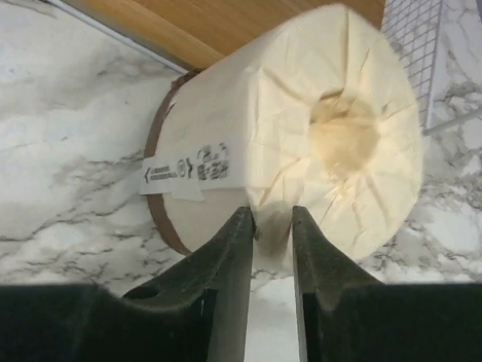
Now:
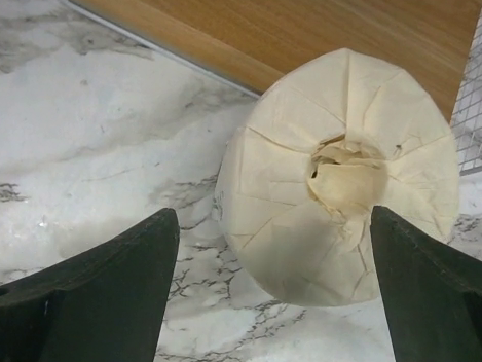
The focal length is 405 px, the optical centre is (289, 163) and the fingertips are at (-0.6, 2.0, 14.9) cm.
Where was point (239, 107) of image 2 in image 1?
[161, 80]
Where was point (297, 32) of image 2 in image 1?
[222, 7]
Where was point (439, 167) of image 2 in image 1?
[412, 131]
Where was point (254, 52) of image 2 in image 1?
[178, 22]
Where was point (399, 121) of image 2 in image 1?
[384, 84]
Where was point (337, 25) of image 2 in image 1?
[261, 5]
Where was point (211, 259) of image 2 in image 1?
[134, 249]
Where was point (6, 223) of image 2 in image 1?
out of view
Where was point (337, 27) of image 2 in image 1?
[261, 7]
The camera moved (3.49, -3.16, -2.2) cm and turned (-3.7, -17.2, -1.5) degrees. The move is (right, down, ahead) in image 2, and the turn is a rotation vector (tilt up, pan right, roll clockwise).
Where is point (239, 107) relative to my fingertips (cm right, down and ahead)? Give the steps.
Same point in image 1: (161, 80)
Lens distortion: small
Without the rotation = (161, 80) rotated by (3.7, 17.2, 1.5) degrees = (288, 55)
Shift in y = 55 - 107 = -52 px
Pixels from centre = 55 - 163 = -108 px
Depth = (focal length * move down - pixels from centre * move ahead) / shift = (405 * (-3.16) - (-108) * (-2.2)) / (-52) = (-1279.8 - 237.6) / (-52) = -1517.4 / (-52) = 29.2 cm
Right of the camera = (x - centre x) * depth / focal length = (239 - 289) * 29.2 / 405 = -3.6 cm
Down from the camera = (y - centre y) * depth / focal length = (107 - 163) * 29.2 / 405 = -4.0 cm
Offset = (right, down, depth) - fingertips = (-3.6, -4.0, 29.2) - (-0.6, 2.0, 14.9) = (-3.0, -6.0, 14.3) cm
Would closing now pinch that exact spot? no
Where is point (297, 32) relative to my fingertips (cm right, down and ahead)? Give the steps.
Same point in image 1: (222, 7)
Lens distortion: small
Without the rotation = (222, 7) rotated by (3.7, 17.2, 1.5) degrees = (349, -24)
Shift in y = -24 - 32 = -56 px
Pixels from centre = -24 - 163 = -187 px
Depth = (focal length * move down - pixels from centre * move ahead) / shift = (405 * (-3.16) - (-187) * (-2.2)) / (-56) = (-1279.8 - 411.4) / (-56) = -1691.2 / (-56) = 30.2 cm
Right of the camera = (x - centre x) * depth / focal length = (297 - 289) * 30.2 / 405 = 0.6 cm
Down from the camera = (y - centre y) * depth / focal length = (32 - 163) * 30.2 / 405 = -9.8 cm
Offset = (right, down, depth) - fingertips = (0.6, -9.8, 30.2) - (-0.6, 2.0, 14.9) = (1.2, -11.8, 15.3) cm
Would closing now pinch that exact spot? no
